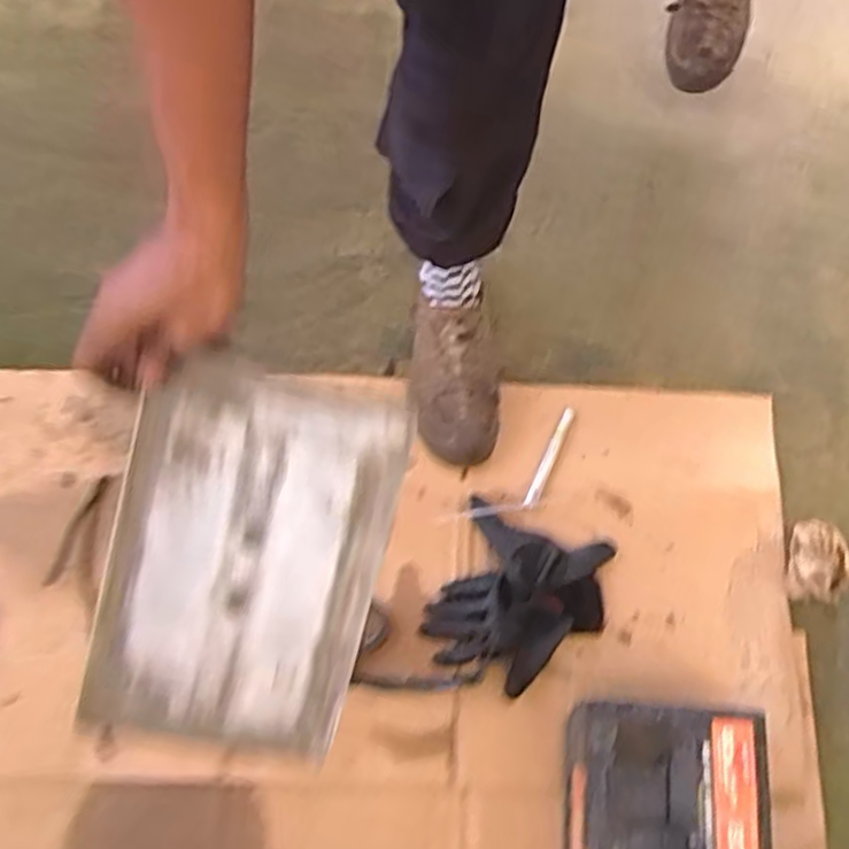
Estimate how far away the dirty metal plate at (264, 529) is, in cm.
59.1
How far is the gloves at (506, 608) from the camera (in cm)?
94.7
